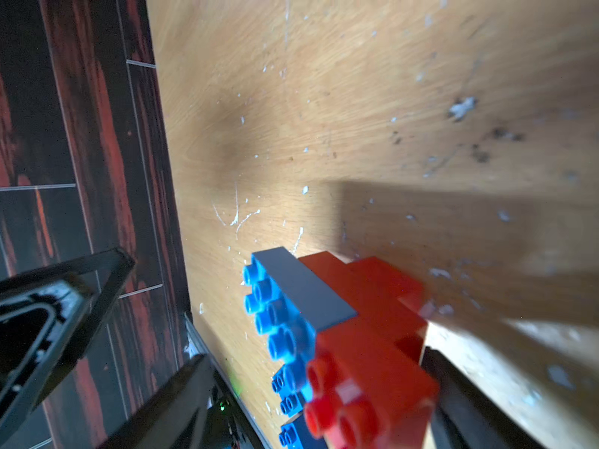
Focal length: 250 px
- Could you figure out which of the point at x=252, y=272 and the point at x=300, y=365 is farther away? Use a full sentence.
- Between the point at x=252, y=272 and the point at x=300, y=365, the more distant from the lens is the point at x=252, y=272.
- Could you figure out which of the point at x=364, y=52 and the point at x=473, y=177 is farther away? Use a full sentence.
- Between the point at x=364, y=52 and the point at x=473, y=177, the more distant from the lens is the point at x=364, y=52.
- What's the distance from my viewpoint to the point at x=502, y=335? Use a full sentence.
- From the viewpoint of this photo, the point at x=502, y=335 is 8.9 cm away.
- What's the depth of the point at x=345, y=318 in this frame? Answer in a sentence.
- The distance between the camera and the point at x=345, y=318 comes out to 8.9 cm.
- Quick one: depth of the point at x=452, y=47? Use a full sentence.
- From the viewpoint of this photo, the point at x=452, y=47 is 8.8 cm away.
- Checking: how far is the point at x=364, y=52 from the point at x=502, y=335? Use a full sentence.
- Measured point to point, the point at x=364, y=52 and the point at x=502, y=335 are 12.4 cm apart.
